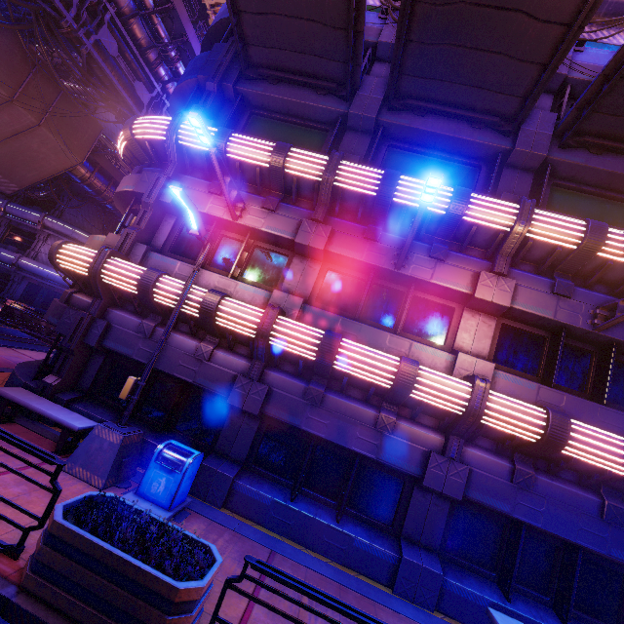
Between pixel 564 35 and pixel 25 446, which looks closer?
pixel 25 446

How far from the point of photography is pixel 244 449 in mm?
8102

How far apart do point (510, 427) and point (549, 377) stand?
7.77 ft

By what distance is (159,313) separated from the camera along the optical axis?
28.7 feet

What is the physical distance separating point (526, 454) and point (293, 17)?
1288 centimetres

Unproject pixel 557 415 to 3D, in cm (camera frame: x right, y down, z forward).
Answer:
(508, 215, 646)

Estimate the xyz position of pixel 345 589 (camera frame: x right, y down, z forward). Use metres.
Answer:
(0.66, 5.46, 6.14)

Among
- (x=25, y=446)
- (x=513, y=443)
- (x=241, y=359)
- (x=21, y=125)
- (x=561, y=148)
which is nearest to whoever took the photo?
(x=25, y=446)

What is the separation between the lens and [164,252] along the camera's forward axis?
32.5 ft

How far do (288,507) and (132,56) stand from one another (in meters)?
22.9

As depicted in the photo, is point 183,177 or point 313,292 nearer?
point 313,292

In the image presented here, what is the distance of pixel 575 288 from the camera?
7.93 meters

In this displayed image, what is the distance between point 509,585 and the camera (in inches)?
264

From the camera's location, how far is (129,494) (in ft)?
20.6

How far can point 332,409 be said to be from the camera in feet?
25.4

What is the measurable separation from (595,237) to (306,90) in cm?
931

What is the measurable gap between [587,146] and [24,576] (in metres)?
14.6

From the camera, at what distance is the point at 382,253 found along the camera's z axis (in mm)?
8656

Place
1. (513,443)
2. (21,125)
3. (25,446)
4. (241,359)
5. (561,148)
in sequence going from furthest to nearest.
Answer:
(21,125), (561,148), (241,359), (513,443), (25,446)

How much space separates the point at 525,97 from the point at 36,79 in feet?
72.0

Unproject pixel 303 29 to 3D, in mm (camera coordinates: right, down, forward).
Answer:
(-238, -8100, 8953)

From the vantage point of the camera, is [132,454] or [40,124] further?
[40,124]

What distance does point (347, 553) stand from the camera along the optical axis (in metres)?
6.96
